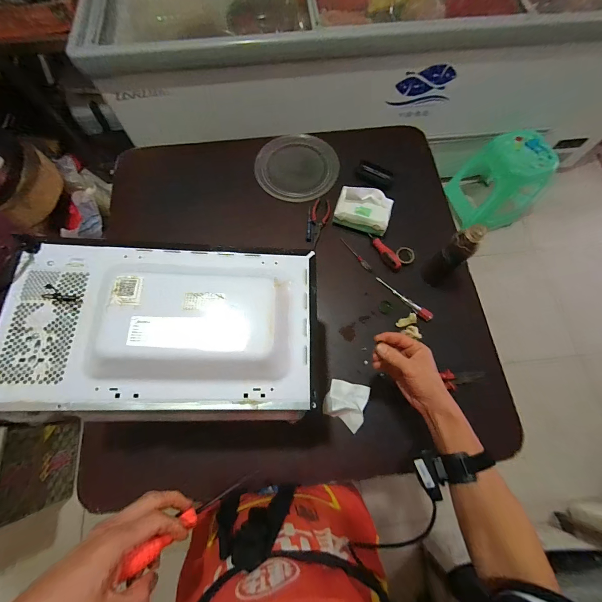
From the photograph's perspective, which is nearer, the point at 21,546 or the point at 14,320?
the point at 14,320

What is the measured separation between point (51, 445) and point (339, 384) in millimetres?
1254

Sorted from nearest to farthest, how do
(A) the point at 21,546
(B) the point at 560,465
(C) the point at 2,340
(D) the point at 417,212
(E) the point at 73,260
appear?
(C) the point at 2,340 → (E) the point at 73,260 → (D) the point at 417,212 → (A) the point at 21,546 → (B) the point at 560,465

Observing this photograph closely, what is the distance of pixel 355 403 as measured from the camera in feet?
2.00

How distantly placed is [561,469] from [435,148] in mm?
1769

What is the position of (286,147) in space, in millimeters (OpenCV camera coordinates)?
(-43, -467, 876)

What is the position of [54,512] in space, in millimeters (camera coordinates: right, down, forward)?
(-963, 828, 1139)

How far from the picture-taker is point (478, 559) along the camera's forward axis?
0.36m

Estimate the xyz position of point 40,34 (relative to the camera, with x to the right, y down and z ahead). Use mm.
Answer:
(-1087, -1117, 1210)

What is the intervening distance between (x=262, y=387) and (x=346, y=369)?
1.099 feet

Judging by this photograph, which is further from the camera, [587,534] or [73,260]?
[587,534]

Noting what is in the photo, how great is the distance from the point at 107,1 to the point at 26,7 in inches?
12.18

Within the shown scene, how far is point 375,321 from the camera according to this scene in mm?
712

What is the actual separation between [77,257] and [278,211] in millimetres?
530

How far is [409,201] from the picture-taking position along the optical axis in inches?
34.48

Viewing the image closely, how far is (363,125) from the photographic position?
1.39 meters

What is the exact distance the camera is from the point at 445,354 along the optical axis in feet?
2.39

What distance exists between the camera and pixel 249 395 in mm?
382

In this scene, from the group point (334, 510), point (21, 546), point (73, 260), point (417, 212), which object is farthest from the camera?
point (21, 546)

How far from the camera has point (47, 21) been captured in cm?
118.9

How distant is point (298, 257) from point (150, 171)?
2.527 ft

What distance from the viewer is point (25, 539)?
1.05 metres

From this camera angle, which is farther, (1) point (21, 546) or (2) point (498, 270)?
(2) point (498, 270)
